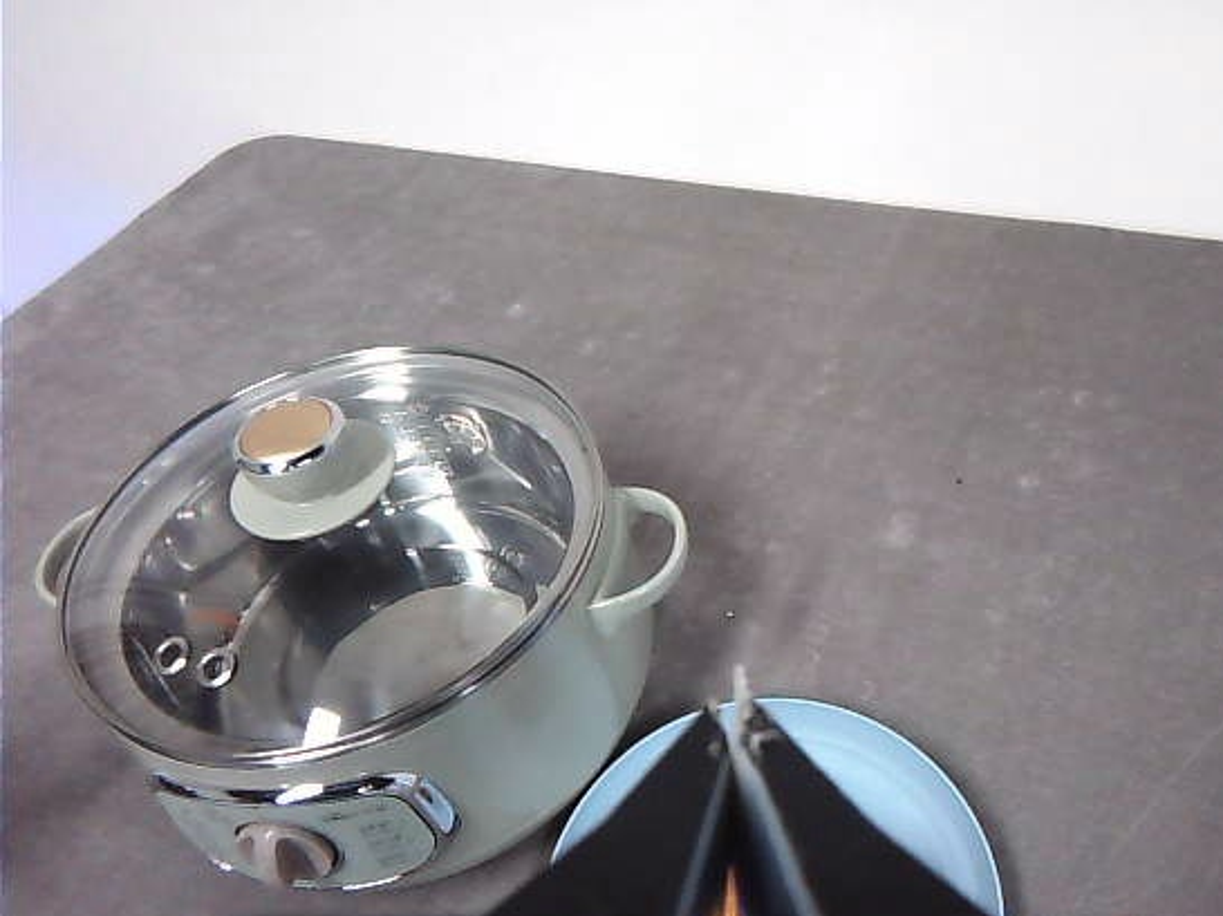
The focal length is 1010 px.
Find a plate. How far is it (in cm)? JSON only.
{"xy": [908, 809], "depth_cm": 47.4}
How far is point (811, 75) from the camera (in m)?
0.78
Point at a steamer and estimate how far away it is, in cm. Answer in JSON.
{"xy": [384, 742], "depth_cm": 38.2}
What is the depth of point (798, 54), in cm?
77.2
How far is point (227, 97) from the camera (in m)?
1.01
